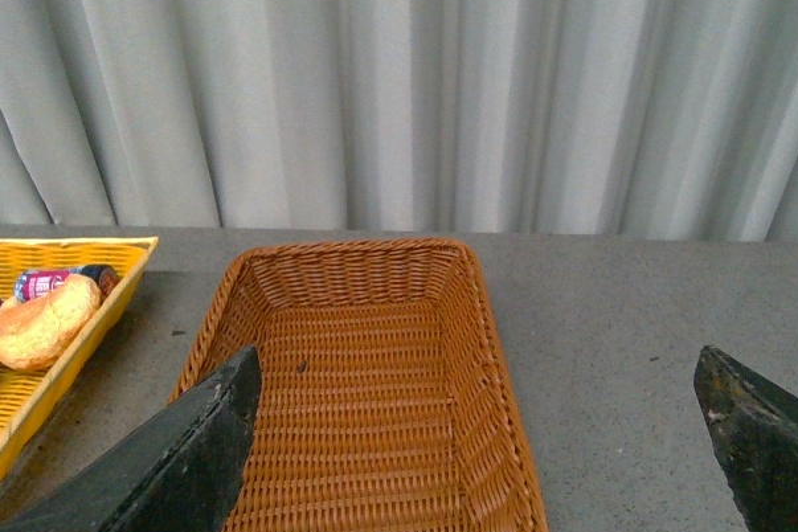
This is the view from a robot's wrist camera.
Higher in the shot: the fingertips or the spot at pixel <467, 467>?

the fingertips

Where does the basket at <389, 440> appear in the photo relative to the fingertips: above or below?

below

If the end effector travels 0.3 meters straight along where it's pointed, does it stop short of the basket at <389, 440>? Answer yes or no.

no

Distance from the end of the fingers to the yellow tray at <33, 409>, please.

0.422 meters

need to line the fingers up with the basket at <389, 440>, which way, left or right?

left

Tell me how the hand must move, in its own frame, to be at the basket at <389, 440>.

0.035 meters left; 0.263 meters down; 0.196 meters forward

